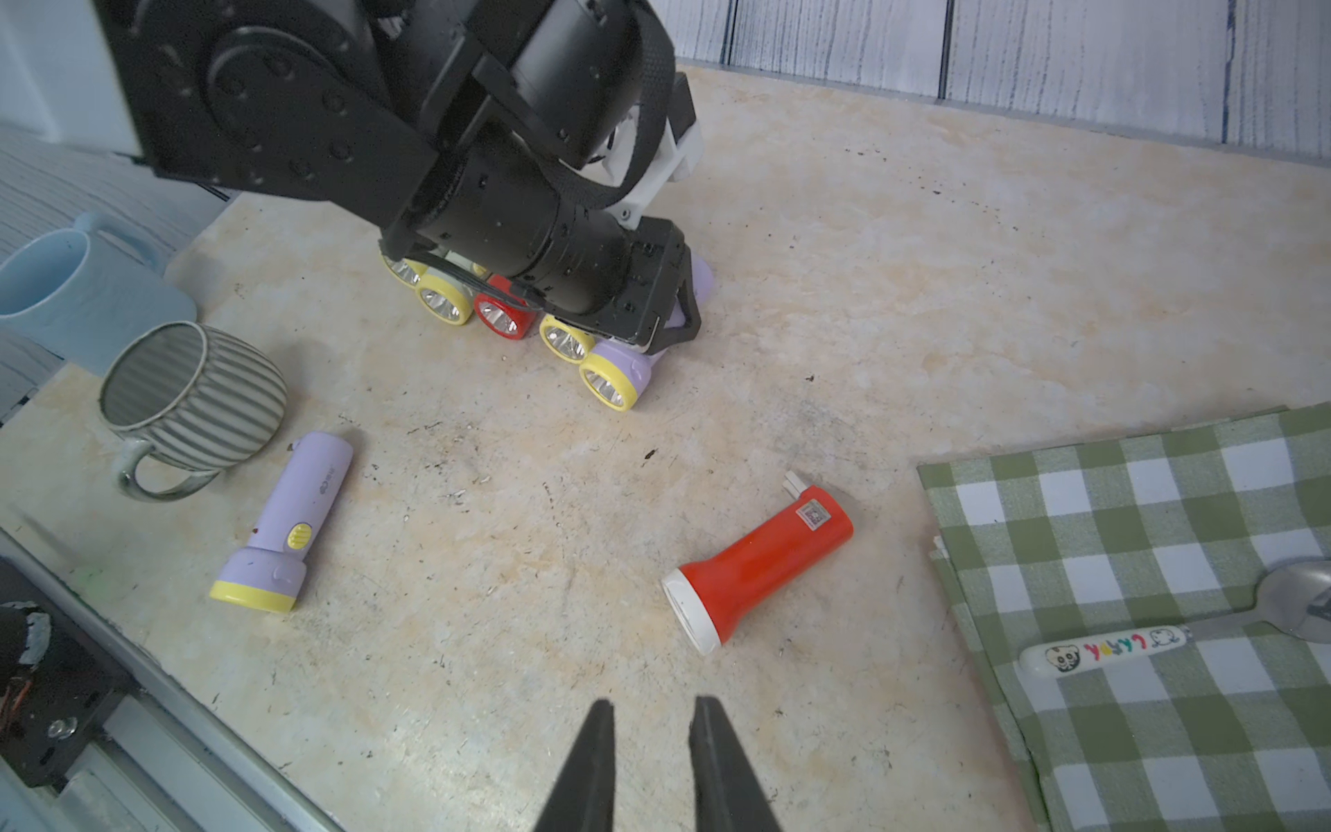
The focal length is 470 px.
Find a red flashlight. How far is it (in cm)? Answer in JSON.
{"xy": [763, 569], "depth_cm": 26.4}
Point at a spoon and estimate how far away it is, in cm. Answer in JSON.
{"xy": [1153, 633], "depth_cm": 23.6}
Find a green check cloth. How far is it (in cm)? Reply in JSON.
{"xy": [1153, 576], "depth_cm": 25.1}
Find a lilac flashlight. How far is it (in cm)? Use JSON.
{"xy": [619, 361], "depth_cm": 32.4}
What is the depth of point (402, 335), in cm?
41.4
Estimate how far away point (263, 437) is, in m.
0.368
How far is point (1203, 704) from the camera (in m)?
0.226
